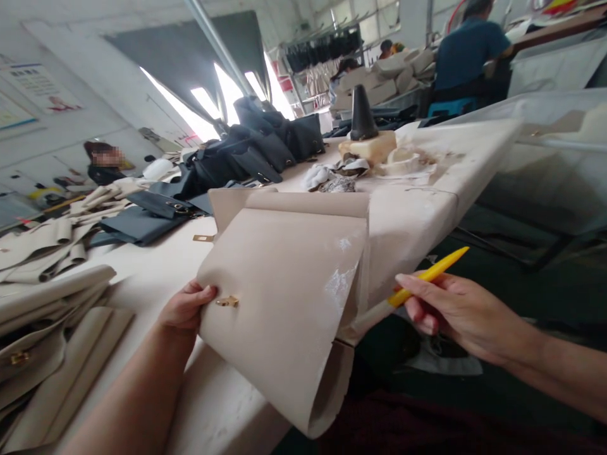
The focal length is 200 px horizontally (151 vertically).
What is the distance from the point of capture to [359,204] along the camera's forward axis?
0.941 ft

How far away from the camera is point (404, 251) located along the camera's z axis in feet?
1.032

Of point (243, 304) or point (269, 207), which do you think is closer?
point (243, 304)

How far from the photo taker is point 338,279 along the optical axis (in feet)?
0.663

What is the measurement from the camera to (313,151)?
0.876 meters

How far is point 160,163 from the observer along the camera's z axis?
1.542 m

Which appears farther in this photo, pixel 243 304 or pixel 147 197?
pixel 147 197

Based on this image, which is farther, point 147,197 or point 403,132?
point 147,197

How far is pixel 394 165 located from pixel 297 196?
1.020 feet

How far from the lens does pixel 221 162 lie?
85.4 cm

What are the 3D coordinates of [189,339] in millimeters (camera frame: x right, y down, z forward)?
(-148, 195, 265)

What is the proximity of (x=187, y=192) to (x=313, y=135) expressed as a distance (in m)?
0.632

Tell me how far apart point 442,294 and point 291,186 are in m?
0.613

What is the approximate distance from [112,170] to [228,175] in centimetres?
206.0

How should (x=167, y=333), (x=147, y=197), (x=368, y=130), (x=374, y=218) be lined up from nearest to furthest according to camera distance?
(x=167, y=333), (x=374, y=218), (x=368, y=130), (x=147, y=197)

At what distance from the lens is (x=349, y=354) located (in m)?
0.209

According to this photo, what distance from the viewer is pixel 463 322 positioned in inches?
6.30

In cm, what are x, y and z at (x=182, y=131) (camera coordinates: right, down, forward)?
(-248.1, -264.2, 426.1)

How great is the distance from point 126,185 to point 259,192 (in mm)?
1844

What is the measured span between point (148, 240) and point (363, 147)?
0.733 metres

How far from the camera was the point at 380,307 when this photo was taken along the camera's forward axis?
0.669ft

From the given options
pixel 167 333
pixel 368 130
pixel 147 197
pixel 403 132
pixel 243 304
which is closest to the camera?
pixel 243 304

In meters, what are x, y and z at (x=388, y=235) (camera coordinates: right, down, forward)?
(0.150, 0.019, 0.350)
